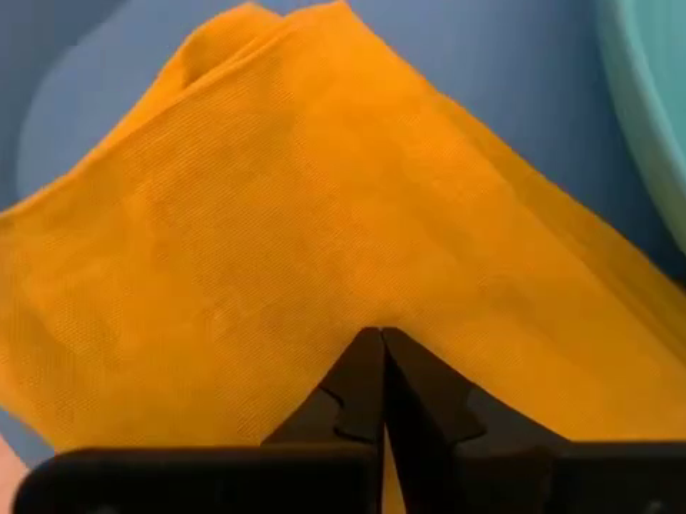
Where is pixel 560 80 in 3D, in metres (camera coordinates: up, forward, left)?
(0.046, 0.122, -0.057)

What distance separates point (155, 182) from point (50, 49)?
51 mm

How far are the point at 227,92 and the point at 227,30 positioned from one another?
18 millimetres

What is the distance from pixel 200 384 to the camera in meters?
0.115

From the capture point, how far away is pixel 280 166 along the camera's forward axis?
121mm

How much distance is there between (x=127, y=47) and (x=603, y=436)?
161 millimetres

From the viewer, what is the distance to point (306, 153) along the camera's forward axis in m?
0.122

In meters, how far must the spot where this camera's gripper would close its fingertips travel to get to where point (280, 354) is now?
0.025

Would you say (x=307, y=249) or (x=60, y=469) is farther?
(x=307, y=249)

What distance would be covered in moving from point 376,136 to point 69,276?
0.287 feet

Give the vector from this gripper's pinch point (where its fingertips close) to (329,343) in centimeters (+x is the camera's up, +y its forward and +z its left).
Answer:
(-0.1, 0.7, 1.1)

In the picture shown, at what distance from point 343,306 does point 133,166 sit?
65 mm

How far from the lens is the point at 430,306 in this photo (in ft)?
0.384

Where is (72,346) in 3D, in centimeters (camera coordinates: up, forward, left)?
(-2.3, 11.4, 6.8)

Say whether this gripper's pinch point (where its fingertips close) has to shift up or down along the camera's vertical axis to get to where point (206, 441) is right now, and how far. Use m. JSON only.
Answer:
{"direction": "down", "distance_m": 0.025}

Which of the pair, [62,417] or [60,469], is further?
[62,417]

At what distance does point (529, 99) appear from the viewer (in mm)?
122

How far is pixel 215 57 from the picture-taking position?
122 millimetres

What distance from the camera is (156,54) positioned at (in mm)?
127

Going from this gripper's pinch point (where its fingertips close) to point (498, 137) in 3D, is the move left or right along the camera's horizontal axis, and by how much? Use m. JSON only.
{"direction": "right", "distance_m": 0.034}

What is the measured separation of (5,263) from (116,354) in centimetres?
3.7

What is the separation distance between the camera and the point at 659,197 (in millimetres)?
105

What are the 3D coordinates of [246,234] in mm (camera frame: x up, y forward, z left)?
(6, 120, 25)

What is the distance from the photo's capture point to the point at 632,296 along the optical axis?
0.117 meters

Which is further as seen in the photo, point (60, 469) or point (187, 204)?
point (187, 204)
